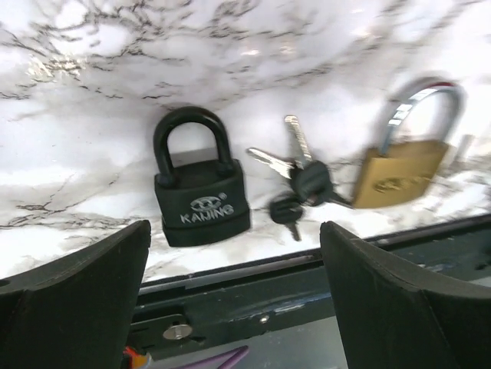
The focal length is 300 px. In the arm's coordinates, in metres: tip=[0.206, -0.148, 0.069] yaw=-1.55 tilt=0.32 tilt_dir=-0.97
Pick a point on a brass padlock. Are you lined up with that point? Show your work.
Brass padlock: at (397, 172)
Spot straight below the gripper: (221, 186)
Offset right in the image ~ 0.130 m
Offset up in the image ~ -0.021 m (measured in the arm's xy plane; from this camera angle, the point appears above the landing spot)
Image right, in the arm's axes = (cos(yaw), sin(yaw)) = (cos(-1.55), sin(-1.55)) = (0.021, -1.000)
Image up, in the arm's axes = (-sin(yaw), cos(yaw)) = (1.000, 0.021)
Move = offset right * image right + offset up * image up = 0.130 * (0.021, -1.000) + (-0.021) * (1.000, 0.021) = (-0.018, -0.130) m
New position = tip + move = (0.206, -0.148) + (-0.018, -0.130) = (0.188, -0.278) m
Length of the move = sqrt((-0.018)**2 + (-0.130)**2) = 0.131 m
Lined up (within 0.02 m)? 0.131 >= 0.02, so no
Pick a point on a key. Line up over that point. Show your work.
Key: at (285, 207)
Spot straight below the gripper: (221, 186)
Offset right in the image ~ 0.049 m
Offset up in the image ~ -0.046 m
Image right, in the arm's axes = (cos(yaw), sin(yaw)) = (cos(-1.55), sin(-1.55)) = (0.021, -1.000)
Image up, in the arm's axes = (-sin(yaw), cos(yaw)) = (1.000, 0.021)
Move = offset right * image right + offset up * image up = 0.049 * (0.021, -1.000) + (-0.046) * (1.000, 0.021) = (-0.045, -0.050) m
New position = tip + move = (0.206, -0.148) + (-0.045, -0.050) = (0.161, -0.198) m
Length of the move = sqrt((-0.045)**2 + (-0.050)**2) = 0.067 m
Lined up before the move (within 0.02 m)? 0.067 >= 0.02, so no
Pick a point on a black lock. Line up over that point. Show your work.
Black lock: at (203, 205)
Spot straight below the gripper: (221, 186)
Offset right in the image ~ -0.012 m
Offset up in the image ~ -0.011 m
Image right, in the arm's axes = (cos(yaw), sin(yaw)) = (cos(-1.55), sin(-1.55)) = (0.021, -1.000)
Image up, in the arm's axes = (-sin(yaw), cos(yaw)) = (1.000, 0.021)
Move = offset right * image right + offset up * image up = -0.012 * (0.021, -1.000) + (-0.011) * (1.000, 0.021) = (-0.011, 0.012) m
New position = tip + move = (0.206, -0.148) + (-0.011, 0.012) = (0.195, -0.136) m
Length of the move = sqrt((-0.011)**2 + 0.012**2) = 0.016 m
Lined up before the move (within 0.02 m)? 0.016 < 0.02, so yes
